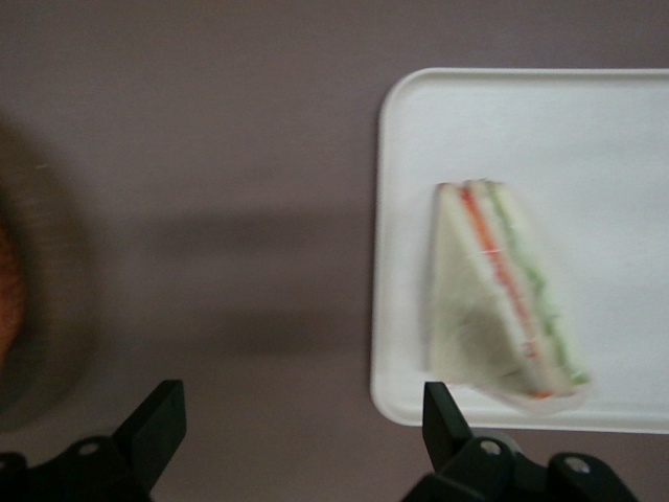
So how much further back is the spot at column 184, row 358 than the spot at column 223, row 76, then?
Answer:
~5.0 centimetres.
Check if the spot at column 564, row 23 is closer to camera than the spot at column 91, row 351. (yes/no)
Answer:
Yes.
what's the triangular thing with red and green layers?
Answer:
It's a sandwich wedge, seemingly in a clear wrapper.
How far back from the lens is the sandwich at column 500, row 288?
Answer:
~29.8 centimetres.
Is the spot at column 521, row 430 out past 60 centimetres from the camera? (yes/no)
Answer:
No.
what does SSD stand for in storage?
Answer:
Solid-state drive
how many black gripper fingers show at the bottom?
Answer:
Two black gripper fingers are visible.
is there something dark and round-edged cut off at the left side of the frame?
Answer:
Yes, a blurry brown round object is partly in view on the left.
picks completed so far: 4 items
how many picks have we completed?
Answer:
We've completed 4 items so far.
